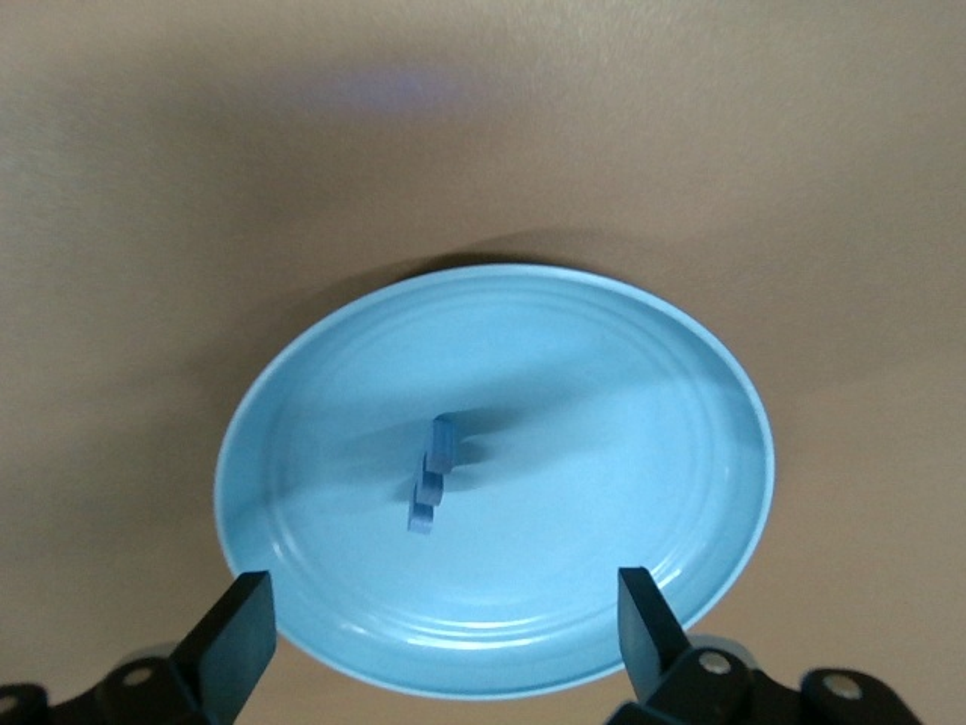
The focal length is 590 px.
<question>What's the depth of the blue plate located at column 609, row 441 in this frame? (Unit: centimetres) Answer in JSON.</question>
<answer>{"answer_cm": 21.9}</answer>
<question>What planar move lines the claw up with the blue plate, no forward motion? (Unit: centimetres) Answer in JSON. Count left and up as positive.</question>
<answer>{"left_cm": -5.7, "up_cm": 2.4}</answer>
